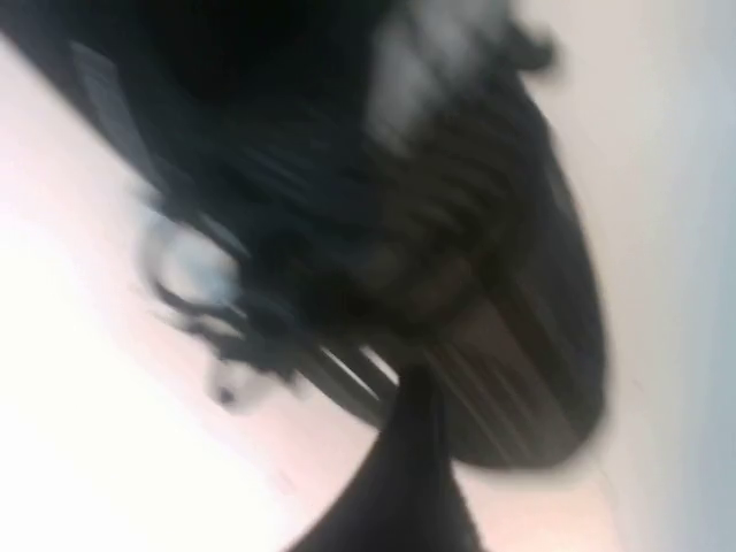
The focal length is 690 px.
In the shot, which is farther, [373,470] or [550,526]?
[550,526]

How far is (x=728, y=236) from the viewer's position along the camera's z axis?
239 millimetres

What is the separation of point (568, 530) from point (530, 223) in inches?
4.26

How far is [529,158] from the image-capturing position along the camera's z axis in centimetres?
22.2

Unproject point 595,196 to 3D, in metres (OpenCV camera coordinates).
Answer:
(0.081, -0.030, 0.239)

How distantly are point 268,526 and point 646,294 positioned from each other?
15.5 cm

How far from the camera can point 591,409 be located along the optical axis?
230 mm

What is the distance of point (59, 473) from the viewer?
25.6 cm

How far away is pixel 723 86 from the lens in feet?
0.771

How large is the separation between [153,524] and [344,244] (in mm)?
127

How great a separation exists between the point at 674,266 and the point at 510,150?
7.2 centimetres

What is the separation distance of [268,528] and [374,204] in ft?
0.403

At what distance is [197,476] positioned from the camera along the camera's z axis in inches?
9.89

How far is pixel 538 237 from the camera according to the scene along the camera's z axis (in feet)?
0.733

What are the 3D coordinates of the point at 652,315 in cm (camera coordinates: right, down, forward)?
(9.9, 1.1, 23.6)

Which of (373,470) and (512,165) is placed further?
(512,165)

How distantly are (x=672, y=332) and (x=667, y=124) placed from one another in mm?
71

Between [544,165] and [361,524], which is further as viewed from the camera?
[544,165]

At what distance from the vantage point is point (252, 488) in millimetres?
249

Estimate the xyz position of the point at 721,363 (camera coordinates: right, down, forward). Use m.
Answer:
(0.122, 0.027, 0.235)

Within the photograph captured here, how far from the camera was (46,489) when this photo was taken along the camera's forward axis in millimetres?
257
